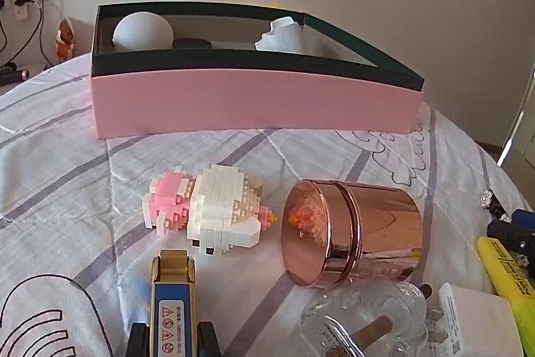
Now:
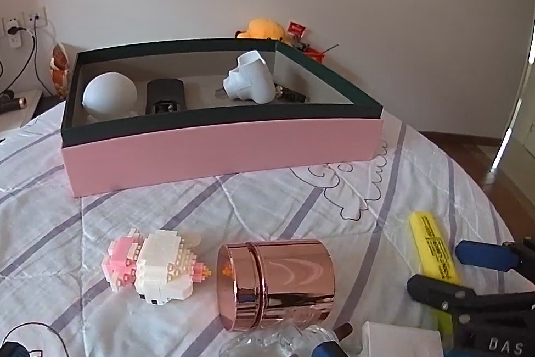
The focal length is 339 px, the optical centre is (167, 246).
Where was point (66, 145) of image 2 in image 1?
[96, 74]
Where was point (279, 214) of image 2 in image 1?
[331, 170]
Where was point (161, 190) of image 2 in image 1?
[199, 136]
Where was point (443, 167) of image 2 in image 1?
[473, 149]
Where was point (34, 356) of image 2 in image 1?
[51, 318]
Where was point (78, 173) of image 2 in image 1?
[106, 109]
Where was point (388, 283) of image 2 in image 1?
[447, 250]
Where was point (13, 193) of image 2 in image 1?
[24, 134]
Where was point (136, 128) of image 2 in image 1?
[175, 63]
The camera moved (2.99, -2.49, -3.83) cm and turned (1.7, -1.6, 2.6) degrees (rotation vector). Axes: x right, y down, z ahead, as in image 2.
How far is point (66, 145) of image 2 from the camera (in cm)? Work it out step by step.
In image 1: (96, 74)
Lens distortion: too large to triangulate
Estimated depth ~ 22.8 cm
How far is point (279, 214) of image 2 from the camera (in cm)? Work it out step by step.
In image 1: (331, 170)
Lens distortion: too large to triangulate
Estimated depth ~ 23.3 cm
